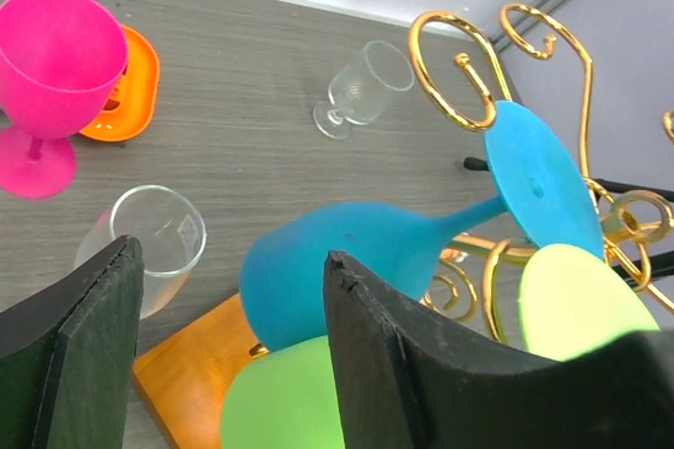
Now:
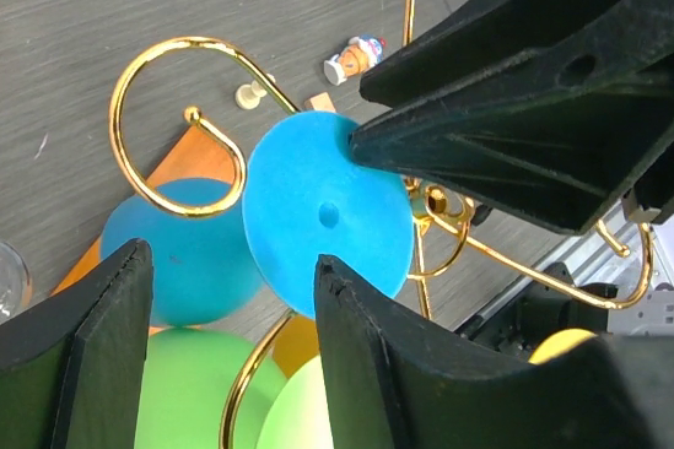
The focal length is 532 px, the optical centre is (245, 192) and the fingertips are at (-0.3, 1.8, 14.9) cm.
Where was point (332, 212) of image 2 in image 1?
[538, 188]
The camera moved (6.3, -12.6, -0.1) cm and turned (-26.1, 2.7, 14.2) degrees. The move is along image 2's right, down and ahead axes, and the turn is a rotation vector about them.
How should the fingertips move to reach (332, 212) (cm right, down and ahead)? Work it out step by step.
Same point in image 1: (538, 188)
Lens distortion: small
Corrected for the turn = (538, 188) rotated by (26.1, -2.7, -14.2) degrees = (503, -151)
Shift in y = -151 - 212 = -363 px
Pixels from centre = -151 - 192 = -343 px
Depth = (focal length * move down - pixels from centre * move ahead) / shift = (532 * (-12.6) - (-343) * (-0.1)) / (-363) = (-6703.2 - 34.3) / (-363) = -6737.5 / (-363) = 18.6 cm
Right of the camera = (x - centre x) * depth / focal length = (332 - 245) * 18.6 / 532 = 3.0 cm
Down from the camera = (y - centre y) * depth / focal length = (212 - 192) * 18.6 / 532 = 0.7 cm
From the fingertips = (right, down, depth) - fingertips = (3.0, 0.7, 18.6) - (-0.3, 1.8, 14.9) = (3.3, -1.1, 3.7) cm
Would the fingertips close on that exact spot? no
